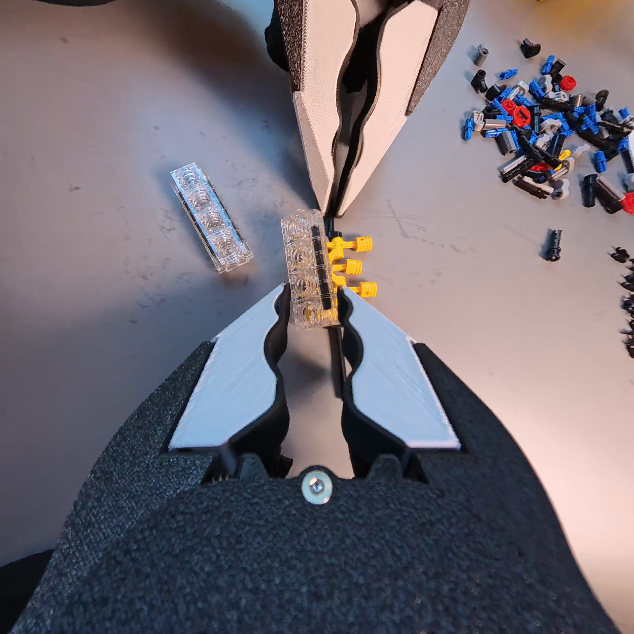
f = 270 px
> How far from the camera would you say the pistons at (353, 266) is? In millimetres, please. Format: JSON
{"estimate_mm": 168}
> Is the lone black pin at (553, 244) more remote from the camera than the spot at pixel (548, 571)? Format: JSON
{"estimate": true}
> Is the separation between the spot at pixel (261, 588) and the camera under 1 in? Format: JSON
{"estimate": false}
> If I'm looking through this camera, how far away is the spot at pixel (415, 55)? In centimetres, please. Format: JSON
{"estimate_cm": 13.4}
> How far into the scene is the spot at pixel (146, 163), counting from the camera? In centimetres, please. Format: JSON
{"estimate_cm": 18.1}
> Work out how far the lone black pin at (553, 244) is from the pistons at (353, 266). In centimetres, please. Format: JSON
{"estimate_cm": 14.9}
